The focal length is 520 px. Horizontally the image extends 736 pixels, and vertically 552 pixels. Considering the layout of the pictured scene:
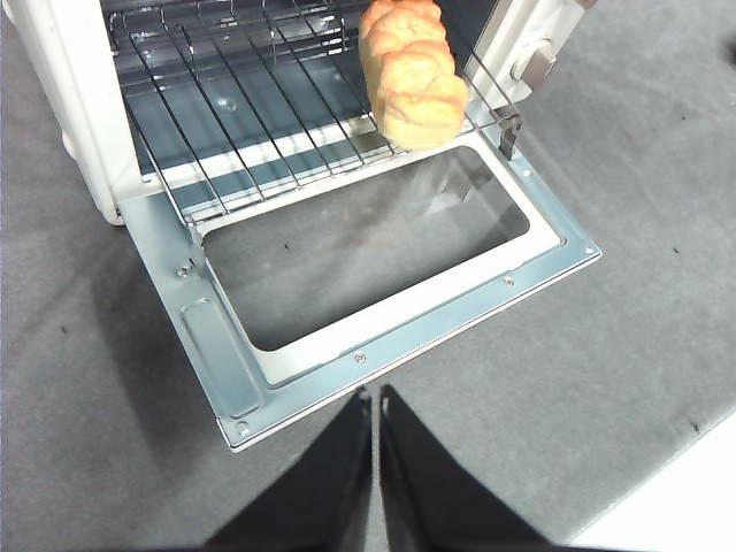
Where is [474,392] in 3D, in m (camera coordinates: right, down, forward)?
(0.066, 0.079, 0.356)

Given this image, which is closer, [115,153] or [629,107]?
[115,153]

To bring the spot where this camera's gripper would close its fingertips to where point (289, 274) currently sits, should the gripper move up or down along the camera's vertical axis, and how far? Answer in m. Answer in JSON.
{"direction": "up", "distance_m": 0.029}

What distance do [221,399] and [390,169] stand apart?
9.24 inches

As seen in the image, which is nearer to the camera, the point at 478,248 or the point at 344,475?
the point at 344,475

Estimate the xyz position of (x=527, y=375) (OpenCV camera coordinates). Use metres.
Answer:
(0.107, 0.070, 0.372)

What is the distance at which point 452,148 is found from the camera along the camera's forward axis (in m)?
0.456

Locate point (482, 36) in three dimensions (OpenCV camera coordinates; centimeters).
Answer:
(7.5, -17.2, 37.5)

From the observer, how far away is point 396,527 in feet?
0.288

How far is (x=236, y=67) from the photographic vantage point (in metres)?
0.401

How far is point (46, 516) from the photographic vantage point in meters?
0.266

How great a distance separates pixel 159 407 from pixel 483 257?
0.227 metres

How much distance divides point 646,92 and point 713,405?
0.343 m

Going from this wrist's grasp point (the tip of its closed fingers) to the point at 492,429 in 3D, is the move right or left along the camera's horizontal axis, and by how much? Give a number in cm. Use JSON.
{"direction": "right", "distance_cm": 7.7}

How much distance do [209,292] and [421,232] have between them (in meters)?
0.174

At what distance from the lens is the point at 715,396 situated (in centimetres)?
40.4

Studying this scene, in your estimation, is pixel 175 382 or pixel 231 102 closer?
pixel 175 382

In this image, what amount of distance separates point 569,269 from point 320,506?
331 mm

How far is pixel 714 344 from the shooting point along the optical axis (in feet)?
1.401

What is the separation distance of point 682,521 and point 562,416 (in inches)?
3.98

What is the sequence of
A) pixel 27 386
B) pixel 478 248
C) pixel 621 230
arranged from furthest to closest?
pixel 621 230 → pixel 478 248 → pixel 27 386

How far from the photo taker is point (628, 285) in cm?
43.4

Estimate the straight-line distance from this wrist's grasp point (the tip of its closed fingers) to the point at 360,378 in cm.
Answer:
16.8

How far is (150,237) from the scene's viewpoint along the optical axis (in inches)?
12.16

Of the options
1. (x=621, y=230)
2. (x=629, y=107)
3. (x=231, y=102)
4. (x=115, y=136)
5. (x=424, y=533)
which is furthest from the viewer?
(x=629, y=107)

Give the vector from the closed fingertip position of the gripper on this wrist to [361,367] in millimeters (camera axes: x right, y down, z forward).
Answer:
(-9, 26, 168)

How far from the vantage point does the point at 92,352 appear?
30.9 centimetres
